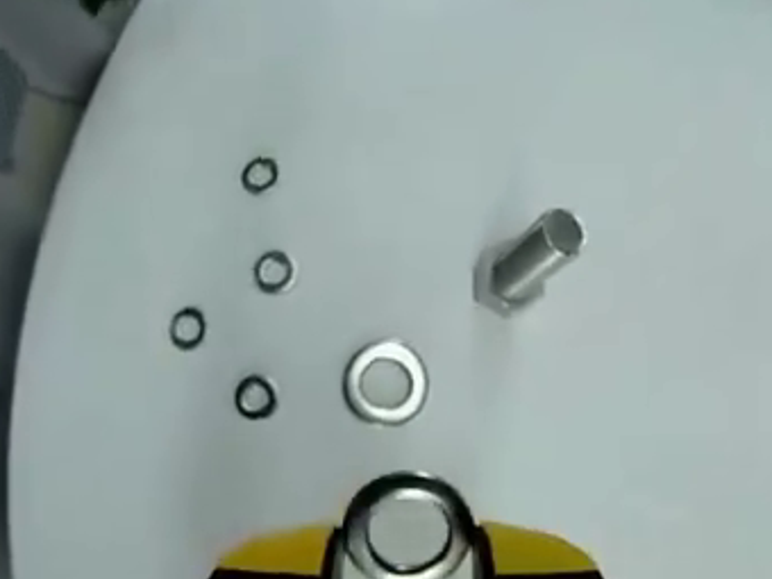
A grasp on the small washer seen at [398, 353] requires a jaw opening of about 4 centimeters.
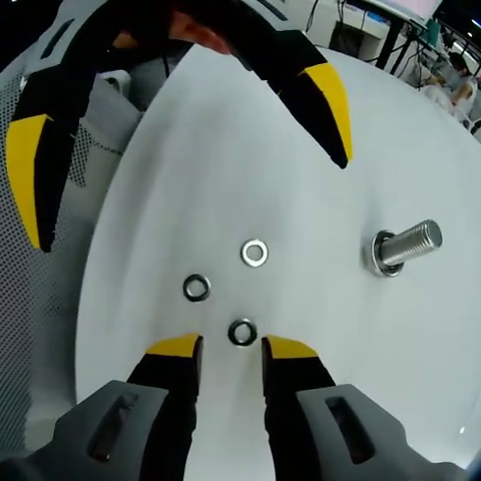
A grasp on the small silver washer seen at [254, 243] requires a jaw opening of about 2 centimeters.
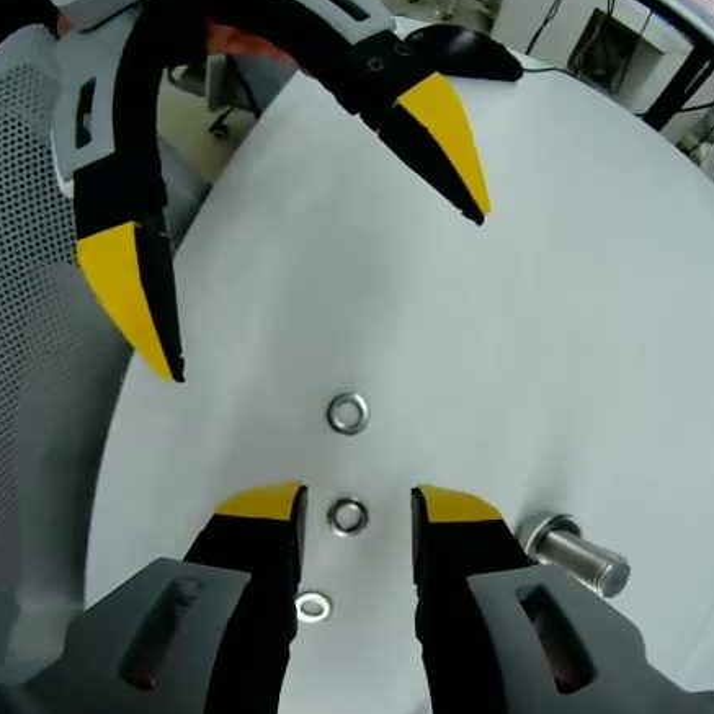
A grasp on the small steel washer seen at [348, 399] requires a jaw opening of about 2 centimeters.
